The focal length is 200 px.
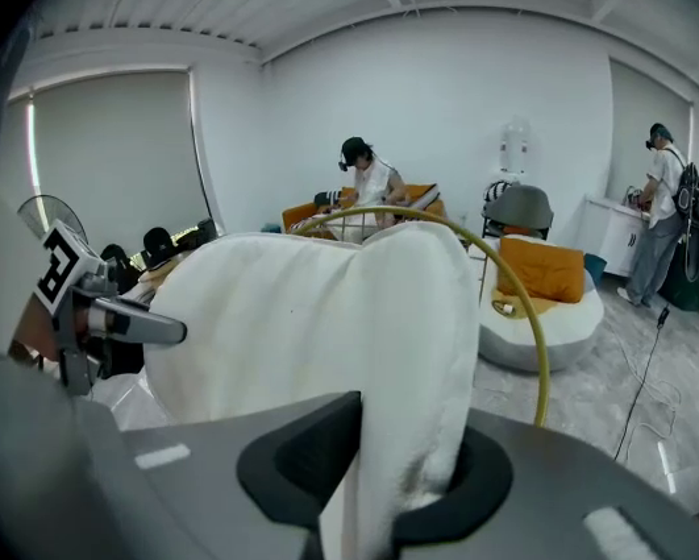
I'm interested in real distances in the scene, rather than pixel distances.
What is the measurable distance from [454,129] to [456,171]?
16.91 inches

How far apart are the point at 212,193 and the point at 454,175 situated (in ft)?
8.897

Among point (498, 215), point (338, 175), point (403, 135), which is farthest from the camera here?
point (338, 175)

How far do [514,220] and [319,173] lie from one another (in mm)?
2294

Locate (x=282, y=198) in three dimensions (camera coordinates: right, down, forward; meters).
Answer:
(-1.027, -1.230, 2.905)

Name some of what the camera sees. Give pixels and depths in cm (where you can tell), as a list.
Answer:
- orange pillow (545,293): 76.6 cm
- cushion (390,424)

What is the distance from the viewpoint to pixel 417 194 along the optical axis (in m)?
1.872

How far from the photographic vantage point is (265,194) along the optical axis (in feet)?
8.832

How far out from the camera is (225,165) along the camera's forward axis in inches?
83.55

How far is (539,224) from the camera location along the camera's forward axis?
0.904m

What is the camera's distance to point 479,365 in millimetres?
761

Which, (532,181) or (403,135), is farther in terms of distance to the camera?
(403,135)

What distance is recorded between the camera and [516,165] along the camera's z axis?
1.273 metres

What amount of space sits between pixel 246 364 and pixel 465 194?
2298mm

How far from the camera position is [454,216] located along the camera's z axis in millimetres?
1956

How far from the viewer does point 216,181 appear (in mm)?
2076

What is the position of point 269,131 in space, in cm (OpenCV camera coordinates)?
(-119.3, -211.0, 246.2)

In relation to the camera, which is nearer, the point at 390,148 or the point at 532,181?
the point at 532,181
